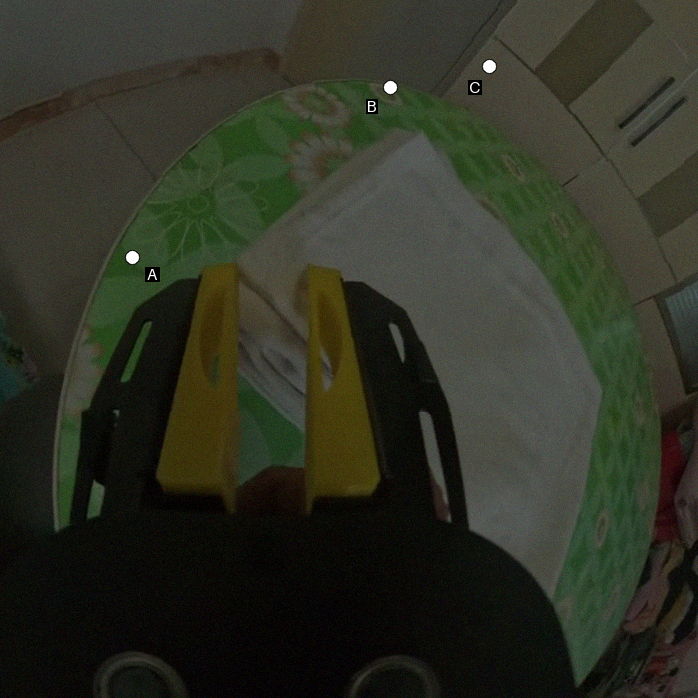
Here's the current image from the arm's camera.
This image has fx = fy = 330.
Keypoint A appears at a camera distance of 22.0 centimetres.
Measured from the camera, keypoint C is 82.6 centimetres away.
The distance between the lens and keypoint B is 50.1 centimetres.
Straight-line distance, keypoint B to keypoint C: 69.6 centimetres.
